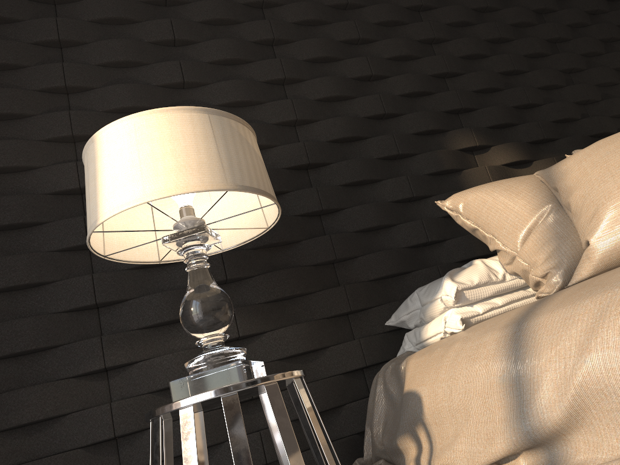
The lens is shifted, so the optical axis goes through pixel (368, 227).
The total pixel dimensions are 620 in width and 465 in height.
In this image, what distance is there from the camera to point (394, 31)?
254 cm

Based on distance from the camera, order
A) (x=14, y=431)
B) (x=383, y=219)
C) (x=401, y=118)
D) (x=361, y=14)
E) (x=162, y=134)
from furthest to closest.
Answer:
(x=361, y=14) > (x=401, y=118) > (x=383, y=219) > (x=14, y=431) > (x=162, y=134)

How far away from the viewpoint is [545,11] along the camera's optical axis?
2979 mm

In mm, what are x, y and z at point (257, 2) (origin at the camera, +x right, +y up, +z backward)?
(-481, 972, -2300)

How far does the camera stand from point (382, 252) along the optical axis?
6.67 ft

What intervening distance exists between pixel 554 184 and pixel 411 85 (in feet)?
3.64

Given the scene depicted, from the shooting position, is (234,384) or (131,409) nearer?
(234,384)

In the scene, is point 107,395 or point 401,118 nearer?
point 107,395

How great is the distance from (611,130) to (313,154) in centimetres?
163

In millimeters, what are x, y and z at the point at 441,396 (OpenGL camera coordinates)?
(176, -409, -1287)

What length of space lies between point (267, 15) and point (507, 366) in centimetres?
189

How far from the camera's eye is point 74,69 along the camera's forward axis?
190 cm

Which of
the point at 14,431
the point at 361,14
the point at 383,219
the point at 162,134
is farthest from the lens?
the point at 361,14

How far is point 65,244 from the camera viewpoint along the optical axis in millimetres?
1679

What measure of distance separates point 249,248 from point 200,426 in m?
0.70

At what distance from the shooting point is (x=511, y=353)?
3.50 feet

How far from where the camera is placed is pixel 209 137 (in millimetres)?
1223

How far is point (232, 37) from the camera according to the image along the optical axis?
2218 millimetres

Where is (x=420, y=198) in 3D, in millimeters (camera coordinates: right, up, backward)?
(217, 121, -2222)

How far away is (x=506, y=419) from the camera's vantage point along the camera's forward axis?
3.39ft

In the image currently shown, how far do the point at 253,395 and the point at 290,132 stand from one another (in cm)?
114

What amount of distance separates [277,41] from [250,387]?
1641 millimetres

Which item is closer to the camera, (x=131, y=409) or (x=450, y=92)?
(x=131, y=409)
